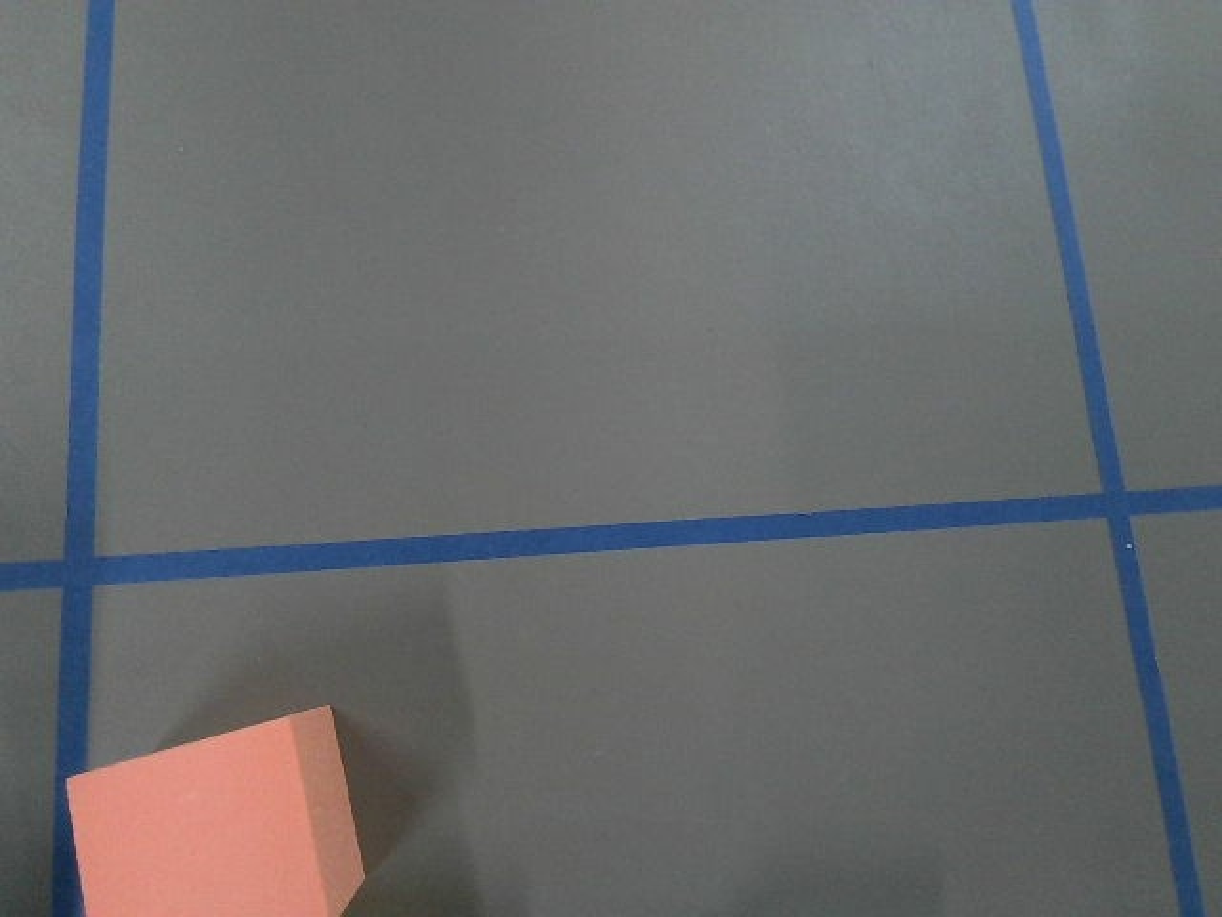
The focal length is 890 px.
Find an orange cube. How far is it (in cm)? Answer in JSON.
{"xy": [210, 812], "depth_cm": 25.1}
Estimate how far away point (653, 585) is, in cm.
34.0
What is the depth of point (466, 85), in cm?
37.0
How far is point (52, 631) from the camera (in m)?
0.311
